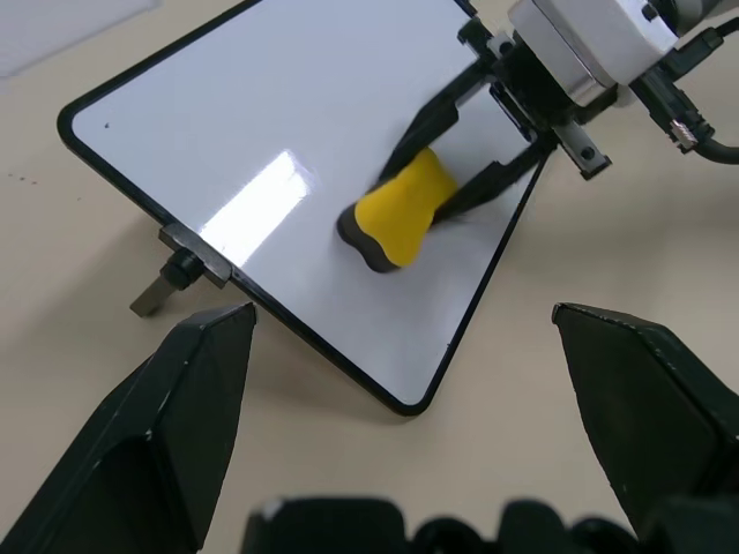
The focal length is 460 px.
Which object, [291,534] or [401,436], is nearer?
[291,534]

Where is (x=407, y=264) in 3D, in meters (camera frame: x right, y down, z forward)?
(0.017, -0.006, 0.210)

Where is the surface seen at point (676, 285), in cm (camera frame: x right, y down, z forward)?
(16.4, 0.4, 24.1)

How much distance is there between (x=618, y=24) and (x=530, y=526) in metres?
0.156

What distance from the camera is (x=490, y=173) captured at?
217 millimetres

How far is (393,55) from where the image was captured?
11.03 inches

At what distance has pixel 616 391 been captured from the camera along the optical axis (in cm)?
8.0

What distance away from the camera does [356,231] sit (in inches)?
8.12

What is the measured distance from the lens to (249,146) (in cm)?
21.0

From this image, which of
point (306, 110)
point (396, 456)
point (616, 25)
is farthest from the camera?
point (306, 110)

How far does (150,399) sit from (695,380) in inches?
3.06

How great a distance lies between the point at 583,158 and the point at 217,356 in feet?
0.610

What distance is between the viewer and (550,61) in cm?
16.8

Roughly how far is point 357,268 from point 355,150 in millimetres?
67

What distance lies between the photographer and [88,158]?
0.174 metres

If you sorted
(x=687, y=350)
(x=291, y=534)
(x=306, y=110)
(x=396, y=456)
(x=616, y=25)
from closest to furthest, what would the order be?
1. (x=291, y=534)
2. (x=687, y=350)
3. (x=616, y=25)
4. (x=396, y=456)
5. (x=306, y=110)

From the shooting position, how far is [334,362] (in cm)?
19.5

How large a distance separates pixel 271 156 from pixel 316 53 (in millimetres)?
77

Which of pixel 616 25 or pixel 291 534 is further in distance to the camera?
pixel 616 25

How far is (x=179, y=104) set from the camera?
199 mm

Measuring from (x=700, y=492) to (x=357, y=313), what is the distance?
15.4cm

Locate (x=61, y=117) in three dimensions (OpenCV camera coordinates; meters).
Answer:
(-0.118, -0.062, 0.173)

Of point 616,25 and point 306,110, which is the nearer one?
point 616,25
